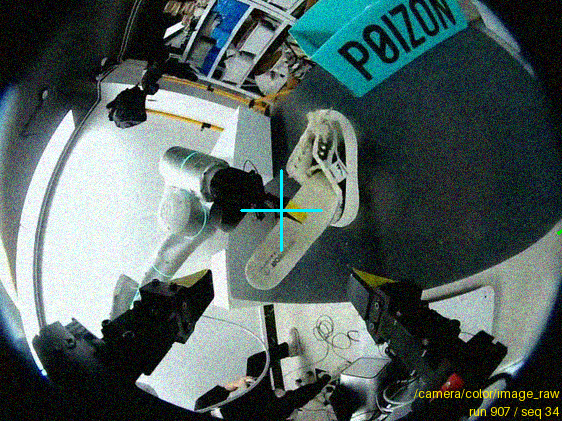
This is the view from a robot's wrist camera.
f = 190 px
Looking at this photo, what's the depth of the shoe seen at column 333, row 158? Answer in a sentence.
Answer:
Measured from the camera, the shoe seen at column 333, row 158 is 31.5 cm away.
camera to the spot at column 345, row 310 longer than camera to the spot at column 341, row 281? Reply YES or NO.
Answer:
YES
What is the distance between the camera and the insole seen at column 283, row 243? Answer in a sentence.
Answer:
Relative to the camera, the insole seen at column 283, row 243 sits at a depth of 29.1 cm.
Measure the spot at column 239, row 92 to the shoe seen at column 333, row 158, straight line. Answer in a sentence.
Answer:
distance from the spot at column 239, row 92 to the shoe seen at column 333, row 158 is roughly 244.5 cm
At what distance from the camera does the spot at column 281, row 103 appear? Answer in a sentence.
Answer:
From the lens, the spot at column 281, row 103 is about 64.0 cm away.
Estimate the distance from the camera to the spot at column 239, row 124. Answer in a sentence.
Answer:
By my estimate, the spot at column 239, row 124 is 57.9 cm from the camera.
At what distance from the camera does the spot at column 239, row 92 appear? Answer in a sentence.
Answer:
The estimated depth of the spot at column 239, row 92 from the camera is 212.8 cm.
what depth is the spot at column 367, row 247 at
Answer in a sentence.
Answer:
From where the picture was taken, the spot at column 367, row 247 is about 29.5 cm away.
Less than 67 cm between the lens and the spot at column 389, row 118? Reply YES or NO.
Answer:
YES
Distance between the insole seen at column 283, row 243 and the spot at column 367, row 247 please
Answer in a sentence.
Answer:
The insole seen at column 283, row 243 and the spot at column 367, row 247 sit about 14.8 cm from each other.
